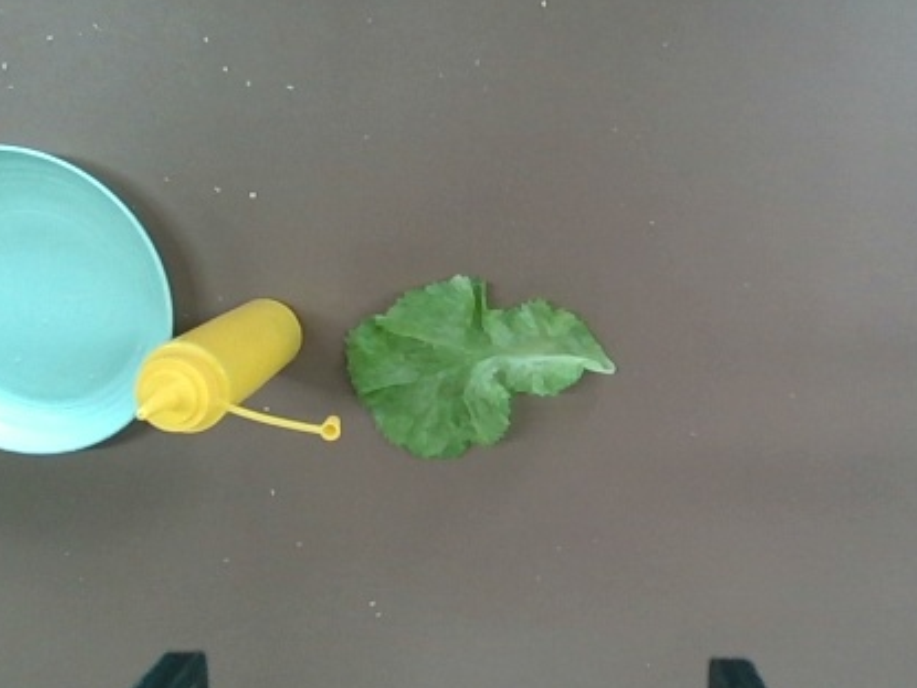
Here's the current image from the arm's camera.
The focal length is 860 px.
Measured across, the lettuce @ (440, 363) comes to 9.8 cm.
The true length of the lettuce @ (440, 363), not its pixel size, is 14.0 cm.
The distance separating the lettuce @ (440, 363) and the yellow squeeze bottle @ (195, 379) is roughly 17.4 cm.
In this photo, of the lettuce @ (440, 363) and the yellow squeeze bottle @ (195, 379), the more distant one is the lettuce.
